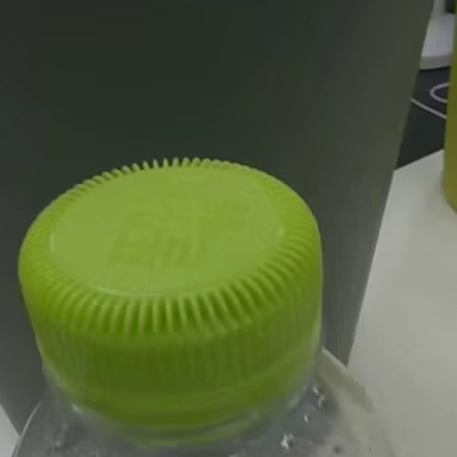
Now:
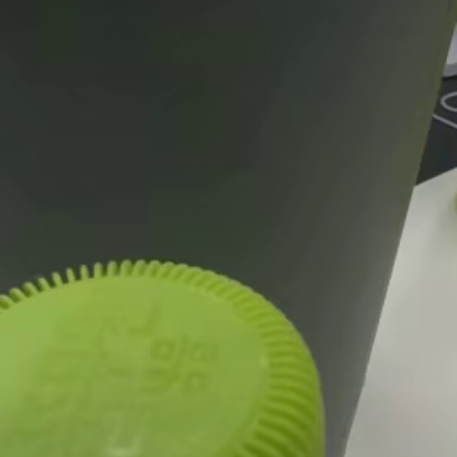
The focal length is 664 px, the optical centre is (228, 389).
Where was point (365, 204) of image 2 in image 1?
[354, 160]
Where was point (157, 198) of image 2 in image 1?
[174, 144]
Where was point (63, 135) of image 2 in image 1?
[96, 85]
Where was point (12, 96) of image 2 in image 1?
[54, 50]
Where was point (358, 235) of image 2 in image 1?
[348, 188]
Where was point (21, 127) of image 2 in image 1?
[60, 77]
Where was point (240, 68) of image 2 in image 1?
[247, 28]
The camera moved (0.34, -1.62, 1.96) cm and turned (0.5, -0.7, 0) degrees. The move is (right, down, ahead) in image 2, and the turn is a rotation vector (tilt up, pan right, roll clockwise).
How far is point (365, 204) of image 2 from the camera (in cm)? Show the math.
Match in image 1: (354, 160)
Lens distortion: small
With the camera's turn undone = (354, 160) rotated by (-0.5, 0.7, 0) degrees = (362, 166)
Disparity in y = 166 − 204 = -38 px
Pixels from centre = 166 − 389 = -223 px
Depth = (focal length × move down − pixels from centre × move ahead) ÷ disparity = (664 × (-1.62) − (-223) × 1.96) ÷ (-38) = (-1075.68 − (-437.08)) ÷ (-38) = -638.6 ÷ (-38) = 16.8 cm
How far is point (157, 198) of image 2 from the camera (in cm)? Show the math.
Match in image 1: (174, 144)
Lens distortion: small
With the camera's turn undone = (174, 144) rotated by (-0.5, 0.7, 0) degrees = (182, 151)
Disparity in y = 151 − 198 = -47 px
Pixels from centre = 151 − 389 = -238 px
Depth = (focal length × move down − pixels from centre × move ahead) ÷ disparity = (664 × (-1.62) − (-238) × 1.96) ÷ (-47) = (-1075.68 − (-466.48)) ÷ (-47) = -609.2 ÷ (-47) = 13.0 cm
